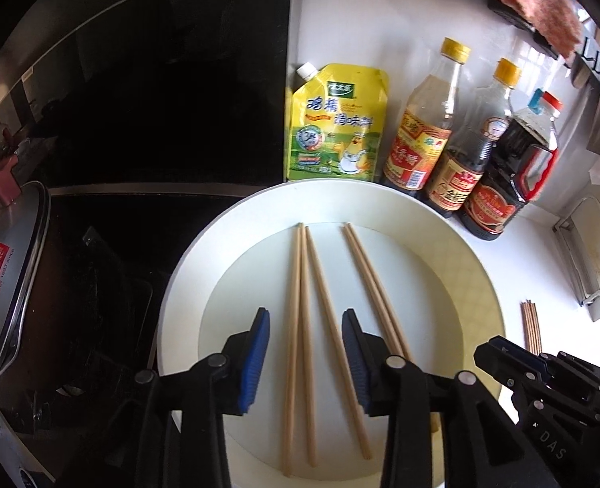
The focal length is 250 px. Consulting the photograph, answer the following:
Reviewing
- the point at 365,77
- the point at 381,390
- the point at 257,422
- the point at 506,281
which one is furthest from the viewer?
the point at 506,281

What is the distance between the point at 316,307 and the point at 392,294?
81 millimetres

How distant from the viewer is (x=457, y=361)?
0.192 metres

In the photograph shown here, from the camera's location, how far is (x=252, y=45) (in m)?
0.174

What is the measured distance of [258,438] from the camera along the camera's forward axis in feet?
0.492

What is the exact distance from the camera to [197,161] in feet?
0.976

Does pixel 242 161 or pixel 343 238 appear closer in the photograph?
pixel 343 238

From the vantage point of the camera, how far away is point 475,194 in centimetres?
29.7

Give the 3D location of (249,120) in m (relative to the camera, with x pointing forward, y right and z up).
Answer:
(0.247, -0.057, 0.139)

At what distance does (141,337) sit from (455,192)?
16.86 inches

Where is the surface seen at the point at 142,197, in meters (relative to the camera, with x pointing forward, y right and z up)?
(0.324, -0.248, 0.075)

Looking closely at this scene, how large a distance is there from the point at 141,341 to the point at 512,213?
19.88 inches

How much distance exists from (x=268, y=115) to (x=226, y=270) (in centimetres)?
17.1

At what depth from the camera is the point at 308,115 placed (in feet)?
0.958

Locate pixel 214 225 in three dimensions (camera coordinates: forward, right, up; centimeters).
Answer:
(19.8, -7.2, 1.6)

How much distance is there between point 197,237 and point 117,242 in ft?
0.628

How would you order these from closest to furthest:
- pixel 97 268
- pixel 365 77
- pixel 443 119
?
1. pixel 97 268
2. pixel 443 119
3. pixel 365 77

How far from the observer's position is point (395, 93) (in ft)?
0.883

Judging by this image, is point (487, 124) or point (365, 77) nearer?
point (487, 124)

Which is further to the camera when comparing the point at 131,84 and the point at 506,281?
the point at 506,281

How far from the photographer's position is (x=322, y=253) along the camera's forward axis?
0.254m

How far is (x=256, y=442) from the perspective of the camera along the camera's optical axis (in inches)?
5.80

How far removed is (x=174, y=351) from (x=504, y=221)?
1.439ft
